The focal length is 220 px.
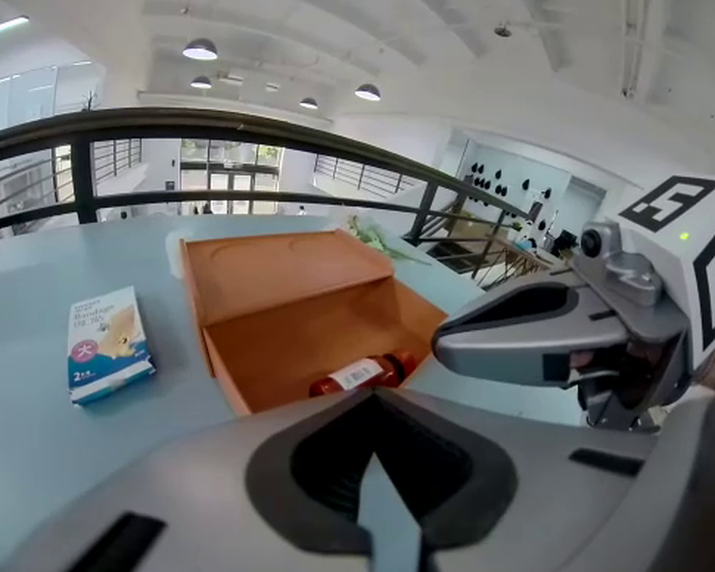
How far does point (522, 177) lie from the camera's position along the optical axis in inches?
164.69

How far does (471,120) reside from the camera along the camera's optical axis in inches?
128.47

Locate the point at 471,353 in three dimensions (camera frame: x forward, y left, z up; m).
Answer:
(0.105, -0.059, -0.035)

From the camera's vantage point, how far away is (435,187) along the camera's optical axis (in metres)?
1.126

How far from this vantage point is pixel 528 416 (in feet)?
0.709

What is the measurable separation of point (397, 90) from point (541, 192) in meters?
4.024

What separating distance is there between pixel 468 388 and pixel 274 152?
601.2cm

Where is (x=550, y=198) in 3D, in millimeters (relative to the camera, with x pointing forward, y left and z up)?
(3776, -4330, 1977)

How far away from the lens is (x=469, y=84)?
2.948 meters

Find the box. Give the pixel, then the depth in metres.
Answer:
(288, 320), 0.240 metres

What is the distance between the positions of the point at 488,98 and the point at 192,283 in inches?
195.56

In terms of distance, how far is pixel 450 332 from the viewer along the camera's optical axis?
0.122m

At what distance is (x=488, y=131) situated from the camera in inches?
122.89

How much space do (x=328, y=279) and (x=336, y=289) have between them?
0.71 inches

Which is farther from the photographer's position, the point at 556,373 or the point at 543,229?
the point at 543,229

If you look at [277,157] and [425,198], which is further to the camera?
[277,157]

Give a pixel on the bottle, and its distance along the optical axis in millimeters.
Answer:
(357, 376), 171 millimeters

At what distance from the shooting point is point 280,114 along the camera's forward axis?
437.1 cm
